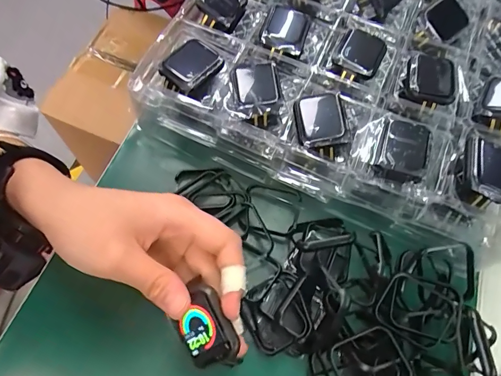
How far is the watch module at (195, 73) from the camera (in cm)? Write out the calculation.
Endpoints: (166, 57), (206, 95)
Physical size ≈ 4.1 cm
Size in pixels = √((206 - 166)² + (95 - 57)²) = 55 px
Focal length ≈ 370 px
Distance from the camera = focal length × physical size / size in pixels = 370 × 4.1 / 55 = 27.6 cm
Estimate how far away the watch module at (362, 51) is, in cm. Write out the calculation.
Endpoints: (339, 43), (380, 63)
Physical size ≈ 3.7 cm
Size in pixels = √((380 - 339)² + (63 - 43)²) = 46 px
Distance from the camera = focal length × physical size / size in pixels = 370 × 3.7 / 46 = 29.8 cm
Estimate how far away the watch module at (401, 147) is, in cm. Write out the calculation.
Endpoints: (413, 123), (396, 181)
Physical size ≈ 4.2 cm
Size in pixels = √((413 - 396)² + (181 - 123)²) = 60 px
Distance from the camera = focal length × physical size / size in pixels = 370 × 4.2 / 60 = 25.9 cm
